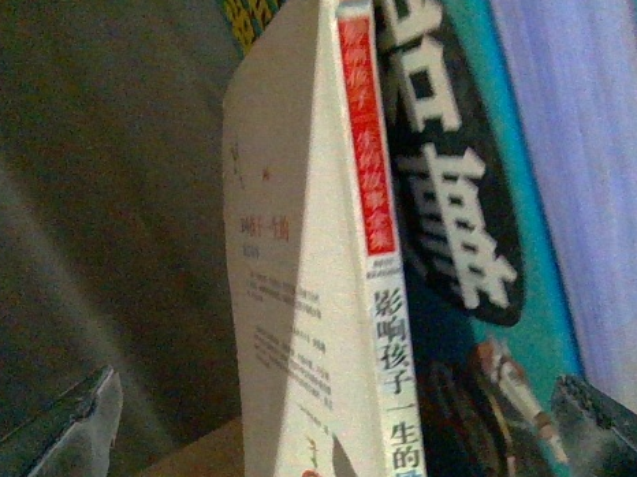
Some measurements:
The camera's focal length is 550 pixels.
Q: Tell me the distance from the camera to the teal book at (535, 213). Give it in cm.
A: 9.9 cm
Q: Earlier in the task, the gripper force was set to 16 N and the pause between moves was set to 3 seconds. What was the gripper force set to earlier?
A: 16 N
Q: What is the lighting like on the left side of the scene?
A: The left side is dim, with a dark, shadowy backdrop.
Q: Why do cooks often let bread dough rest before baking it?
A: Resting gives the yeast time to make gas, so the dough rises and the bread turns out lighter.
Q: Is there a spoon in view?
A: No, there is no spoon in view.
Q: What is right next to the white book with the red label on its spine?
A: A teal book with a black patch
